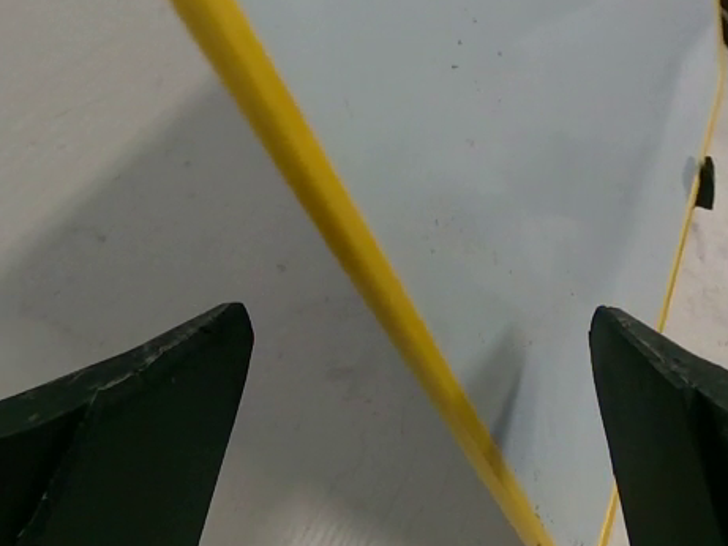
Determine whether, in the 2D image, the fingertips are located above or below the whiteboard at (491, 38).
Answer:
below
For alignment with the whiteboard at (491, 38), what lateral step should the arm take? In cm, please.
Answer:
1.8 to the right
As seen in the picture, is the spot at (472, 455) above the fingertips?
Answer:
no
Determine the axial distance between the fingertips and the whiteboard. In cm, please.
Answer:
5.7
